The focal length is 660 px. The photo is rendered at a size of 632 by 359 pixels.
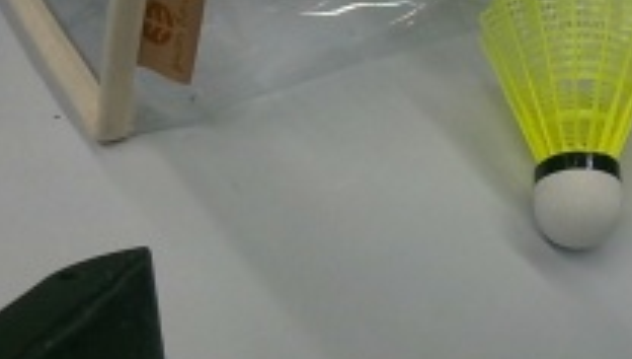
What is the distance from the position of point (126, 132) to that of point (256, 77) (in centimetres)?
5.2

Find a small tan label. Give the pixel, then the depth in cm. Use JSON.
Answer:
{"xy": [174, 25], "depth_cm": 21.3}

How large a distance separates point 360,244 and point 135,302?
0.125m

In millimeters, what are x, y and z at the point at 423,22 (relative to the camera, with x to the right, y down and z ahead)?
(46, -65, 277)

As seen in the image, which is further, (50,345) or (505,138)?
(505,138)

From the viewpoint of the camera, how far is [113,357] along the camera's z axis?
0.246 ft

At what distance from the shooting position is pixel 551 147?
7.55 inches

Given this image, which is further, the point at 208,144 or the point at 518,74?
the point at 208,144

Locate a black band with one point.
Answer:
[578,165]

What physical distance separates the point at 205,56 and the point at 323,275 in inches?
4.43

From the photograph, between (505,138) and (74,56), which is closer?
(505,138)

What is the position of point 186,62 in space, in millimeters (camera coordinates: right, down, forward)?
(-39, -36, 218)

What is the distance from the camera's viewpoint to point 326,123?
23.8cm

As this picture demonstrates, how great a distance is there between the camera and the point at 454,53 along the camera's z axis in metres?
0.263

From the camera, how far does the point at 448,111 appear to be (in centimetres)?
24.0

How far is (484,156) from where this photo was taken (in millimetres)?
223

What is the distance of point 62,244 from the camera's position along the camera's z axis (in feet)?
0.674

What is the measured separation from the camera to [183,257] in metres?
0.200

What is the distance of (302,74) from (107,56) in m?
0.070
